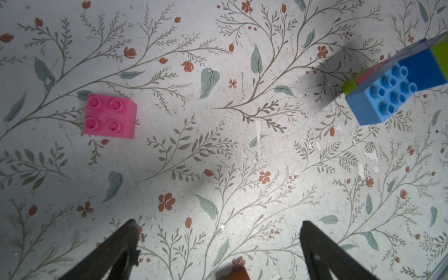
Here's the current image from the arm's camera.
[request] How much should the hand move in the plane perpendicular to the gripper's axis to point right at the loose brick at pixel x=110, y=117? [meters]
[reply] 0.094 m left, then 0.046 m up
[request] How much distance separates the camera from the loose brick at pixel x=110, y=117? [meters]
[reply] about 0.130 m
